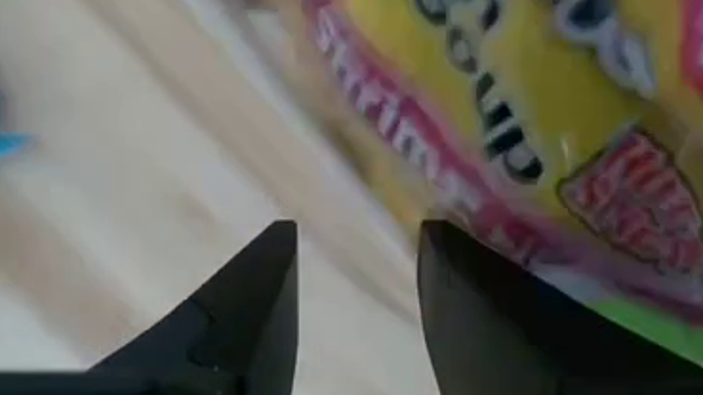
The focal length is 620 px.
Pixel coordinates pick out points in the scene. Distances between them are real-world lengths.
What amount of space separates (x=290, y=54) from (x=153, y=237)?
0.087m

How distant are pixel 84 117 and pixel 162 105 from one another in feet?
0.100

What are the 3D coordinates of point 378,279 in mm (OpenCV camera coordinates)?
(9, 29, 229)

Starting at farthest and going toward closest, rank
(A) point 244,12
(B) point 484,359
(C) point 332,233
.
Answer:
1. (C) point 332,233
2. (A) point 244,12
3. (B) point 484,359

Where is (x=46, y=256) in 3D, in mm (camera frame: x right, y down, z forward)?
(-120, 23, 235)

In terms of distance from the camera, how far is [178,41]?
20.4cm

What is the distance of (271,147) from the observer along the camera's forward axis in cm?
21.5

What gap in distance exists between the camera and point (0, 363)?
0.252 m

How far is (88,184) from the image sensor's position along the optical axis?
0.224 m

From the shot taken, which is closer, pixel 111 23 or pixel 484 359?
pixel 484 359

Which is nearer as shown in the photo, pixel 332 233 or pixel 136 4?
pixel 136 4

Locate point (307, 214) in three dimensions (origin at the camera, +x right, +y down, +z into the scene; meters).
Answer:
(-0.016, 0.006, 0.222)

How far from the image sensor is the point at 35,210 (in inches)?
9.00

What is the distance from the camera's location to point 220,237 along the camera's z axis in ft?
0.746

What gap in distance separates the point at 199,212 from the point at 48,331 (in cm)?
8.6

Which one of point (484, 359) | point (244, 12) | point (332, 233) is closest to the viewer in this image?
point (484, 359)

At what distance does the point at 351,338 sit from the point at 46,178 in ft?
0.426

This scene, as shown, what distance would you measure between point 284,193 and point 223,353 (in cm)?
15.8

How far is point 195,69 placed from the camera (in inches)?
8.16

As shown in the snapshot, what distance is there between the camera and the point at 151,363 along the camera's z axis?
2.38 inches

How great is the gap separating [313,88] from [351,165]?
0.030 m

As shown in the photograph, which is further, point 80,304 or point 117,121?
point 80,304

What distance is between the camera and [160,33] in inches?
8.02
